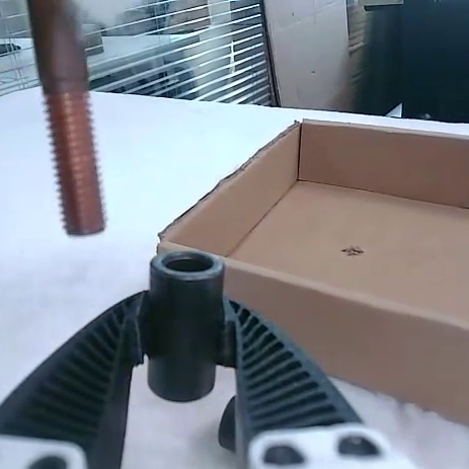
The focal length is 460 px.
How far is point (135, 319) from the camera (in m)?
0.114
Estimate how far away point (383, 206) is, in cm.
27.3
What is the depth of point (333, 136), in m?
0.279
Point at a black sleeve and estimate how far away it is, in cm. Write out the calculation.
Position in the image: (186, 305)
Opposite edges: (179, 251), (193, 400)
Span in pixels = √((193 − 179)² + (400 − 251)²) = 150 px
Real span ≈ 4.0 cm
Distance = focal length × real span / span in pixels = 460 × 4.0 / 150 = 12.3 cm
